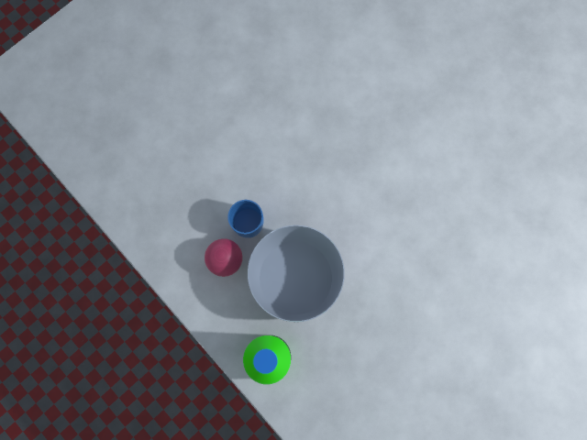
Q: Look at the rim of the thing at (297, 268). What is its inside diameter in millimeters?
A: 133
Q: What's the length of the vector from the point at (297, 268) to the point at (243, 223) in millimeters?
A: 109
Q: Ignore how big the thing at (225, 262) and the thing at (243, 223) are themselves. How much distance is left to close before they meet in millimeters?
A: 13
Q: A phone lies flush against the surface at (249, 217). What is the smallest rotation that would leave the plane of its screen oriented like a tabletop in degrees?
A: 0
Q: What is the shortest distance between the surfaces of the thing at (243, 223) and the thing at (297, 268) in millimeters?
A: 19
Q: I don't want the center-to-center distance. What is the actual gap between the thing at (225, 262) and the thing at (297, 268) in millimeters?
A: 18
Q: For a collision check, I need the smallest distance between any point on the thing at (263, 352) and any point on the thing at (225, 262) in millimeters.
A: 101
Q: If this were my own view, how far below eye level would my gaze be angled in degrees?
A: 79
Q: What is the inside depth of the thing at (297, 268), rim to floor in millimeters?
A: 76
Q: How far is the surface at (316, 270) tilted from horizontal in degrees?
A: 0
